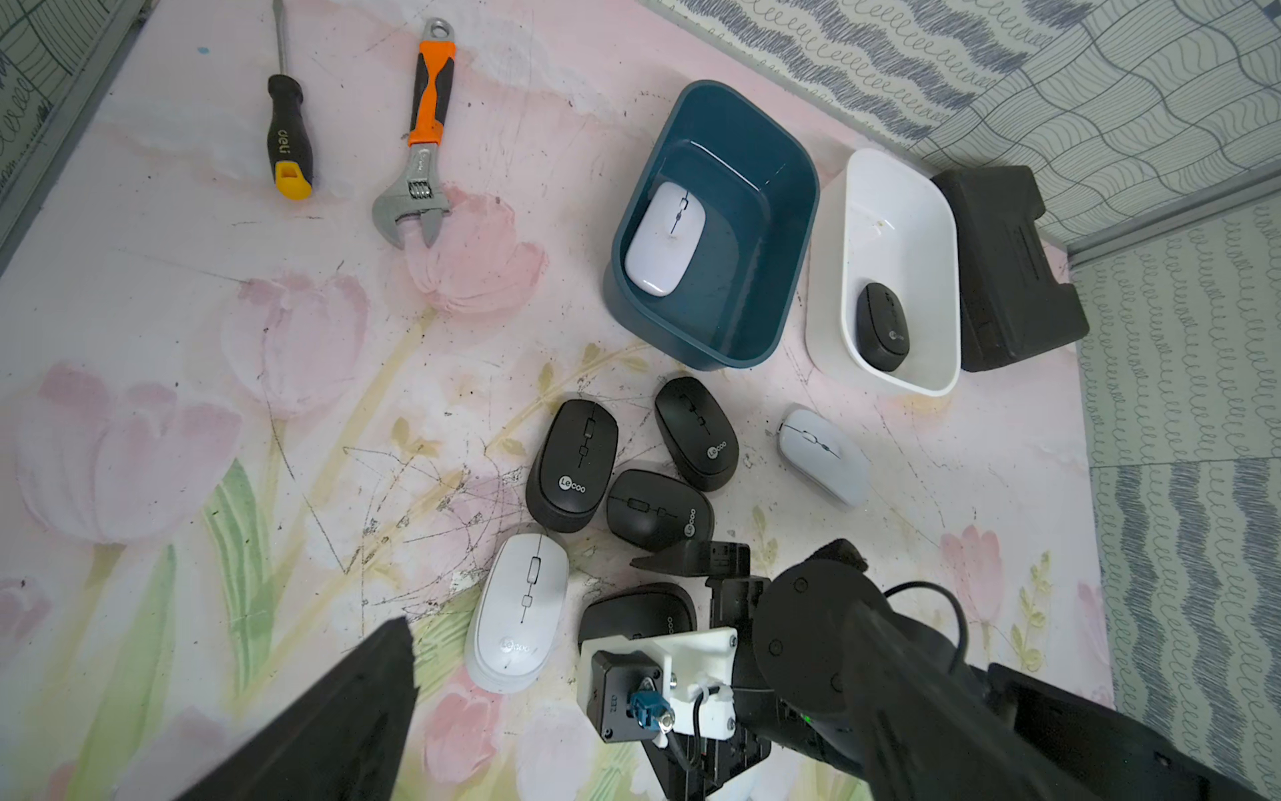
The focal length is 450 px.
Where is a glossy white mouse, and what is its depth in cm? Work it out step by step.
Location: (816, 446)
Opposite edges: (782, 422), (867, 486)
Span in pixels = √((867 − 782)² + (486 − 422)²) = 106 px
Physical span ≈ 10.9 cm
Distance = focal length × physical span / span in pixels = 450 × 10.9 / 106 = 46.3 cm
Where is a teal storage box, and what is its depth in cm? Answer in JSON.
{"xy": [722, 148], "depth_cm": 46.9}
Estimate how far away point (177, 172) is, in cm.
30.7
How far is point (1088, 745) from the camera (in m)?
0.174
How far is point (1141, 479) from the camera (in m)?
0.645
